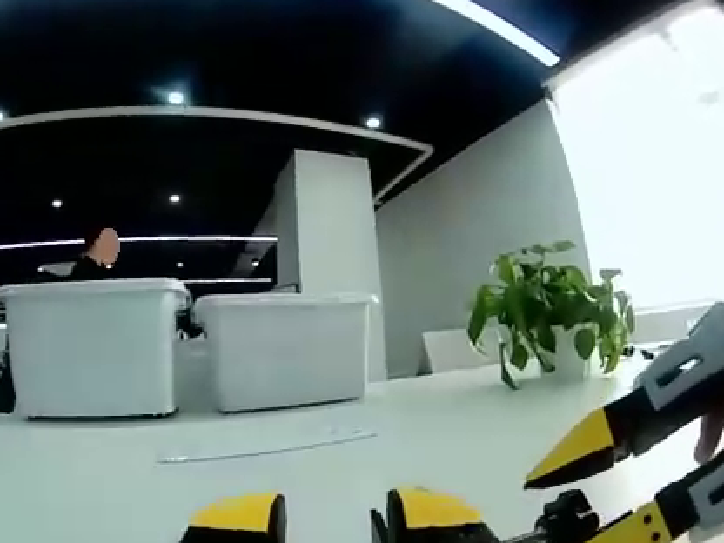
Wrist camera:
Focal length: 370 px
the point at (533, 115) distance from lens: 256.9 cm
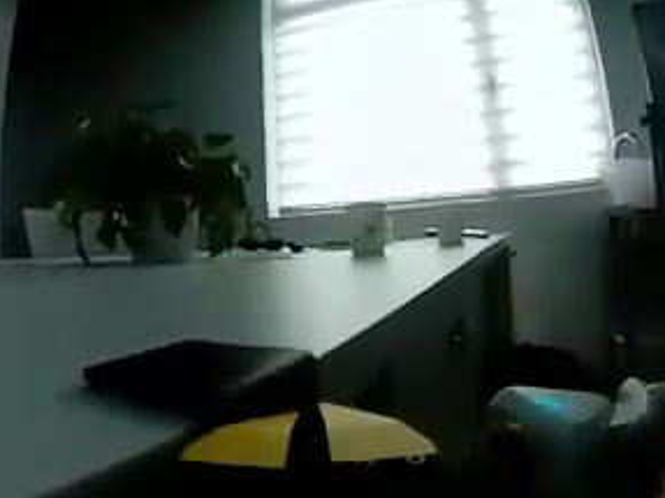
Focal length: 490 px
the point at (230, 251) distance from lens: 96.9 cm
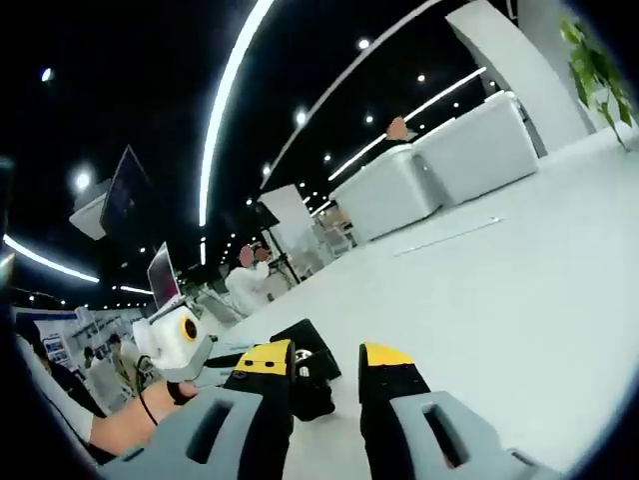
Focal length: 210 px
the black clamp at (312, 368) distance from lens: 15.1 cm
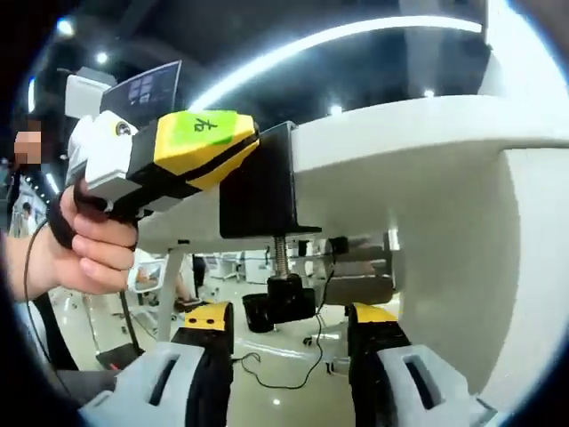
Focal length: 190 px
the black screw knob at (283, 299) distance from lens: 9.7 cm
